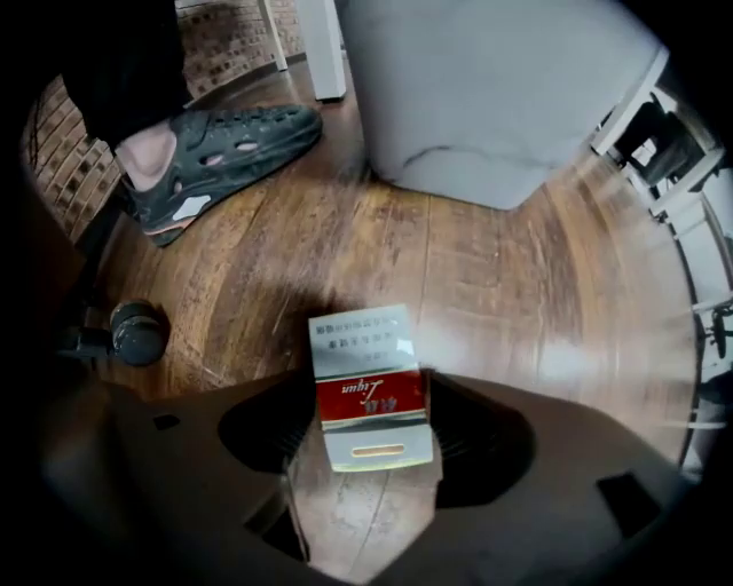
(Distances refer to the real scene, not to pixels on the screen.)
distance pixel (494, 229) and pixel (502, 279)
49 millimetres

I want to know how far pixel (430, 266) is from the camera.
112 millimetres

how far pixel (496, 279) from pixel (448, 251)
41 millimetres

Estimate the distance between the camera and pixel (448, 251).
116 millimetres

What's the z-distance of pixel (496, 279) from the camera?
107 millimetres

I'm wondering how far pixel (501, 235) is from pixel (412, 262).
88 millimetres

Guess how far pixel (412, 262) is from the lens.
114 millimetres

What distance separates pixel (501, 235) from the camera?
122 millimetres

